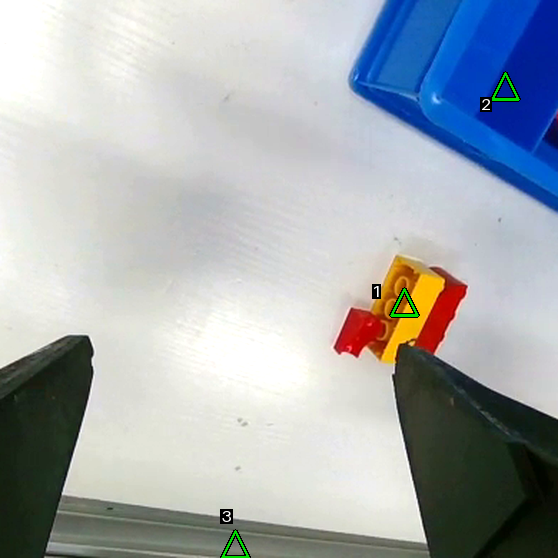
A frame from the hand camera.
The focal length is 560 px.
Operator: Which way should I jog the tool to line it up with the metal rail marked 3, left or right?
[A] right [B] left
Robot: B
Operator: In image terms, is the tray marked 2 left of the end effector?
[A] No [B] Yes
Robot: A
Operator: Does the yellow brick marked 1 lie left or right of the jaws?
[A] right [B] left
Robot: A
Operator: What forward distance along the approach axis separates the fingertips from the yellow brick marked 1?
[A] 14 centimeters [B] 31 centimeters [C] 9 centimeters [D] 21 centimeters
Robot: A
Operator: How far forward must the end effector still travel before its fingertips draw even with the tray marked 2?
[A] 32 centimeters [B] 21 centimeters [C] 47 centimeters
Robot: B
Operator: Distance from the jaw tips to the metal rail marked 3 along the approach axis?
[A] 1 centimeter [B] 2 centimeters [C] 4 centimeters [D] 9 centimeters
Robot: C
